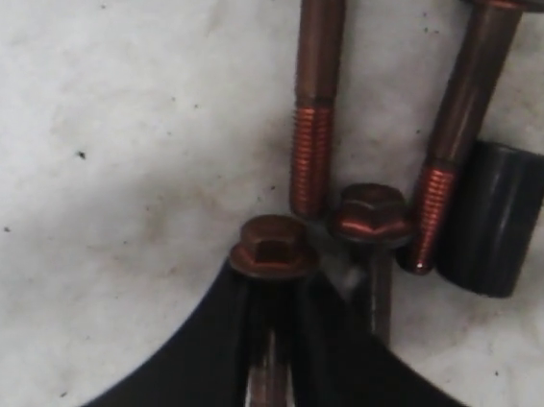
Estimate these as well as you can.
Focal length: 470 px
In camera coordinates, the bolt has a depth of 0.10 metres.
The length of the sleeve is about 0.03 metres.
